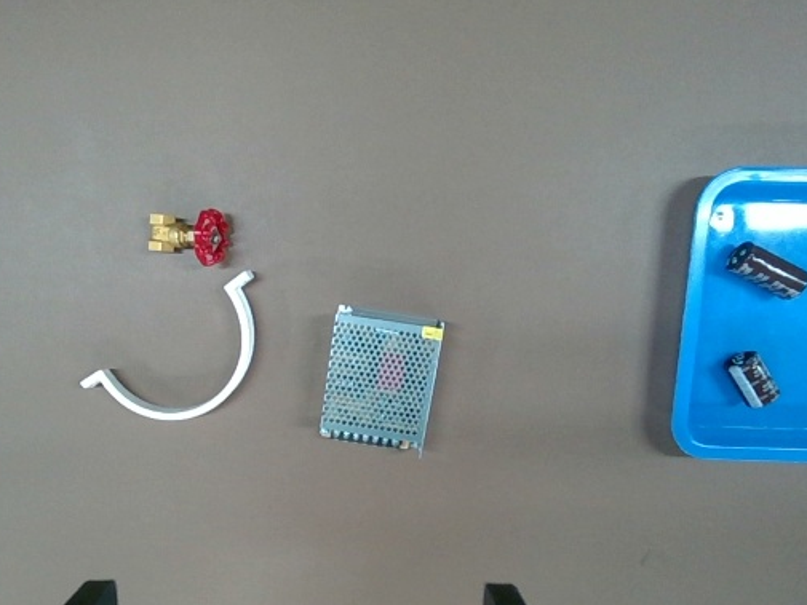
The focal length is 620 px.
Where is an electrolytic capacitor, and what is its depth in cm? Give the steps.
Pixel: (751, 260)
Edge pixels: (733, 252), (804, 290)
Span in the image = sqrt((804 - 733)^2 + (290 - 252)^2) = 81 px
Physical span ≈ 7.0 cm
Distance = focal length * physical span / span in the image = 620 * 7.0 / 81 = 53.6 cm
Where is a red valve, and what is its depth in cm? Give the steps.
Pixel: (211, 232)
Edge pixels: (211, 209), (211, 264)
Span in the image = 264 - 209 = 55 px
Physical span ≈ 4.8 cm
Distance = focal length * physical span / span in the image = 620 * 4.8 / 55 = 54.1 cm
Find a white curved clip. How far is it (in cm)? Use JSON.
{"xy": [101, 377], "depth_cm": 59.9}
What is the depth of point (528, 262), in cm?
58.3
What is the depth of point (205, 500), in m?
0.640
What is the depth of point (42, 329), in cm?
61.6
